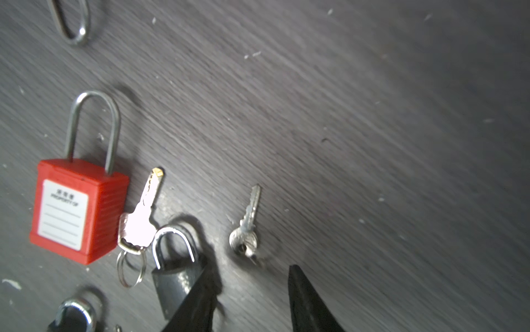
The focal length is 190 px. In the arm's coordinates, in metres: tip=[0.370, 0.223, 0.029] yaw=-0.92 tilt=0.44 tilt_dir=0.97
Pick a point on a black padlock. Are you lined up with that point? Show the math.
Black padlock: pixel (174, 280)
Going straight down, the gripper lands at: (254, 258)
Offset right in the picture ~ -0.044 m
Offset up in the picture ~ -0.008 m
Picture right, in the arm's axes = (cos(yaw), sin(yaw)) = (cos(-0.92), sin(-0.92)) = (0.606, -0.796)
Picture up, in the arm's axes = (-sin(yaw), cos(yaw)) = (0.796, 0.606)
Move = offset right * picture right + offset up * picture up = -0.044 * (0.606, -0.796) + (-0.008) * (0.796, 0.606) = (-0.033, 0.030) m
New position = tip + move = (0.370, 0.223) + (-0.033, 0.030) = (0.337, 0.253) m
Length of the move = sqrt((-0.033)**2 + 0.030**2) = 0.045 m
Lined up (within 0.02 m)? 0.045 >= 0.02, so no
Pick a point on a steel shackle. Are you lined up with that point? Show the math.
Steel shackle: pixel (89, 93)
Going straight down, the gripper lands at: (254, 258)
Offset right in the picture ~ -0.089 m
Offset up in the picture ~ 0.088 m
Picture right, in the arm's axes = (cos(yaw), sin(yaw)) = (cos(-0.92), sin(-0.92)) = (0.606, -0.796)
Picture up, in the arm's axes = (-sin(yaw), cos(yaw)) = (0.796, 0.606)
Move = offset right * picture right + offset up * picture up = -0.089 * (0.606, -0.796) + 0.088 * (0.796, 0.606) = (0.016, 0.124) m
New position = tip + move = (0.370, 0.223) + (0.016, 0.124) = (0.386, 0.347) m
Length of the move = sqrt(0.016**2 + 0.124**2) = 0.125 m
Lined up (within 0.02 m)? 0.125 >= 0.02, so no
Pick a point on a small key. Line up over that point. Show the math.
Small key: pixel (243, 239)
Going straight down, the gripper lands at: (254, 258)
Offset right in the picture ~ -0.007 m
Offset up in the picture ~ 0.010 m
Picture right, in the arm's axes = (cos(yaw), sin(yaw)) = (cos(-0.92), sin(-0.92)) = (0.606, -0.796)
Picture up, in the arm's axes = (-sin(yaw), cos(yaw)) = (0.796, 0.606)
Move = offset right * picture right + offset up * picture up = -0.007 * (0.606, -0.796) + 0.010 * (0.796, 0.606) = (0.004, 0.012) m
New position = tip + move = (0.370, 0.223) + (0.004, 0.012) = (0.374, 0.235) m
Length of the move = sqrt(0.004**2 + 0.012**2) = 0.013 m
Lined up before moving (within 0.02 m)? 0.013 < 0.02, so yes
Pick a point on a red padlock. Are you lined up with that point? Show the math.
Red padlock: pixel (81, 192)
Going straight down, the gripper lands at: (254, 258)
Offset right in the picture ~ -0.088 m
Offset up in the picture ~ 0.038 m
Picture right, in the arm's axes = (cos(yaw), sin(yaw)) = (cos(-0.92), sin(-0.92)) = (0.606, -0.796)
Picture up, in the arm's axes = (-sin(yaw), cos(yaw)) = (0.796, 0.606)
Move = offset right * picture right + offset up * picture up = -0.088 * (0.606, -0.796) + 0.038 * (0.796, 0.606) = (-0.023, 0.093) m
New position = tip + move = (0.370, 0.223) + (-0.023, 0.093) = (0.347, 0.316) m
Length of the move = sqrt((-0.023)**2 + 0.093**2) = 0.096 m
Lined up (within 0.02 m)? 0.096 >= 0.02, so no
